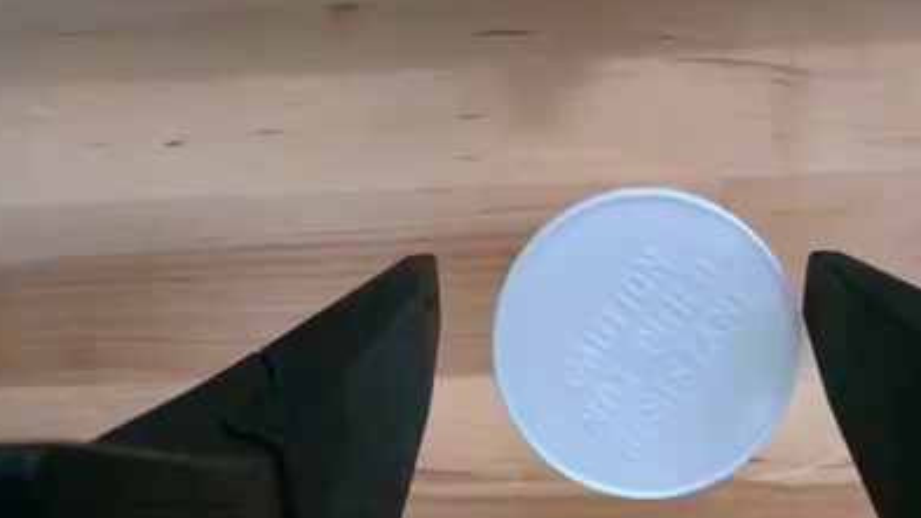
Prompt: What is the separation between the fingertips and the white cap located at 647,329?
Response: 0.3 in

